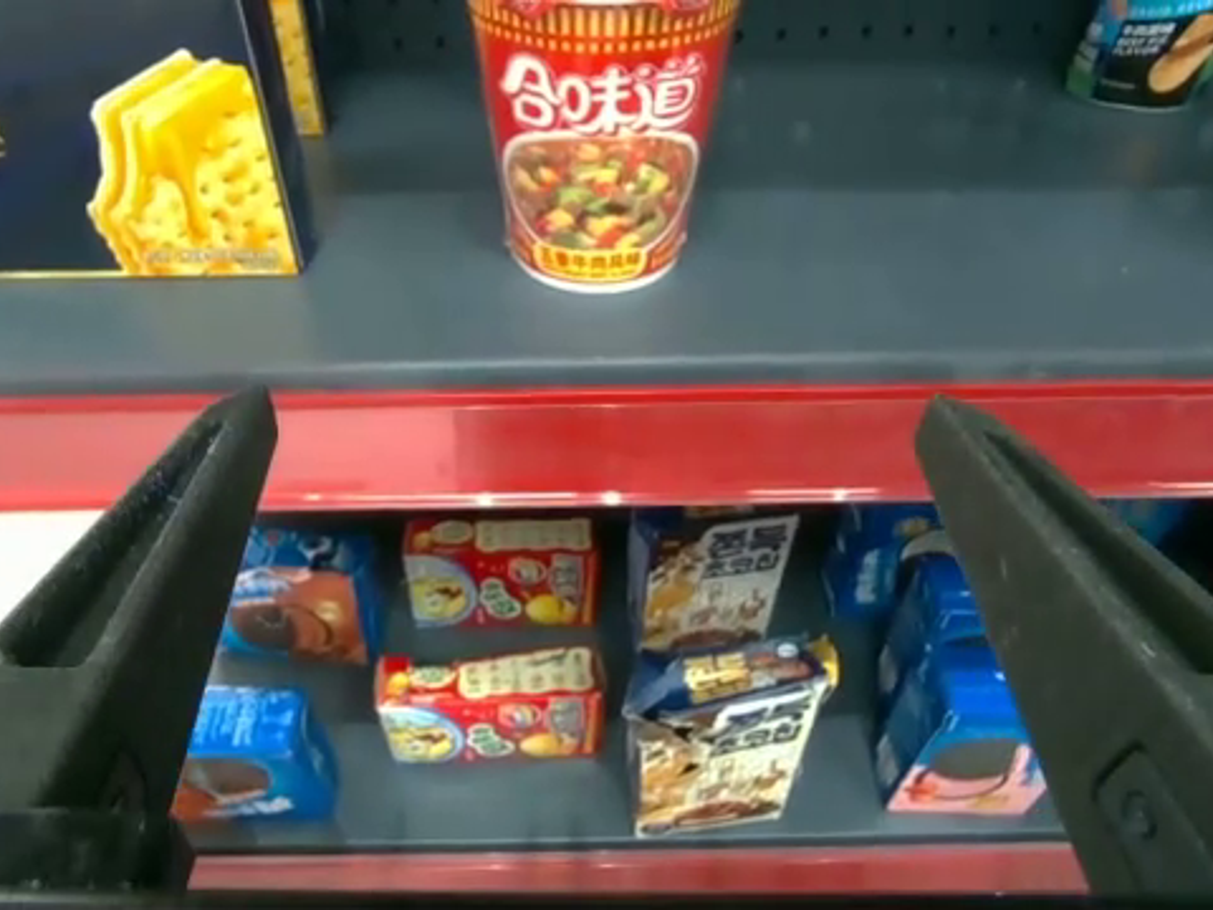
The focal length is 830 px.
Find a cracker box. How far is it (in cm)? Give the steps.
Pixel: (506, 706)
Opposite edges: (378, 710), (600, 700)
Span in pixels = sqrt((600 - 378)**2 + (710 - 700)**2) = 222 px
Real span ~ 14.4 cm
Distance from the camera = focal length * real span / span in pixels = 830 * 14.4 / 222 = 53.8 cm
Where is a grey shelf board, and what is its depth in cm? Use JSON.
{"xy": [966, 228], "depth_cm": 32.6}
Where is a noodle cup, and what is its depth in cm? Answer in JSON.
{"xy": [600, 66], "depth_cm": 24.0}
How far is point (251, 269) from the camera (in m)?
0.312
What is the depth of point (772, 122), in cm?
40.6
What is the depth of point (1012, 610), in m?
0.101
